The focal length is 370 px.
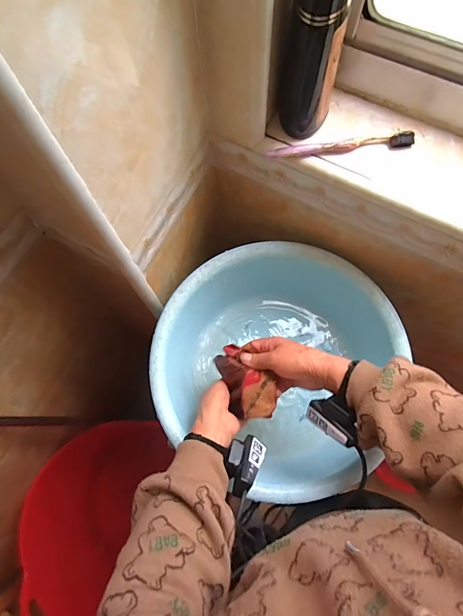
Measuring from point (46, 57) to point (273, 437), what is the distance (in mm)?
582

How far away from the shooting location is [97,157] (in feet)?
1.062

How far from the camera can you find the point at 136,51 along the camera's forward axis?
12.40 inches

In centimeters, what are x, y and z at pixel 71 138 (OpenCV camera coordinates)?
(-12.4, -13.2, 29.0)

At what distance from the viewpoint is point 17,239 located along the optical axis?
49.5cm

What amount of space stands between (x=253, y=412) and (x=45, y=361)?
424 millimetres

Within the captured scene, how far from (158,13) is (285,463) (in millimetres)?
584

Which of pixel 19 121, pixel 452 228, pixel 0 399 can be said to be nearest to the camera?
pixel 19 121

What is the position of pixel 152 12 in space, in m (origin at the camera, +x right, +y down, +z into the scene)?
(-0.066, -0.247, 0.310)

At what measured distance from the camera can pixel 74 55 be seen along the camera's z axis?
0.259 m

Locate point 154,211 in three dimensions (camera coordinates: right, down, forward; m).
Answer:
(-0.096, -0.120, 0.464)

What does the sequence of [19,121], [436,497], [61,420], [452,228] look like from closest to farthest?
[19,121], [436,497], [452,228], [61,420]

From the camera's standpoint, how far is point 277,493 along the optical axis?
49.4 centimetres

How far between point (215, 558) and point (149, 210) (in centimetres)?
38.4

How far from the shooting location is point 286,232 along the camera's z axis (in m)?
0.641

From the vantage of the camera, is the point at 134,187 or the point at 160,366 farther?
the point at 160,366

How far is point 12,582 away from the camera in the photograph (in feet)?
3.195

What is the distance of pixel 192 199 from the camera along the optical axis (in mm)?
564

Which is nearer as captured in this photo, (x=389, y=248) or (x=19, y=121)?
(x=19, y=121)

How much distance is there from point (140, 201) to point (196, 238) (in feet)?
0.733

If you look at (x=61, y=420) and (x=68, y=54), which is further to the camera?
(x=61, y=420)

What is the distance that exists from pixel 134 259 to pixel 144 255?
24mm

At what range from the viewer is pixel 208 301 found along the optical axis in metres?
0.678
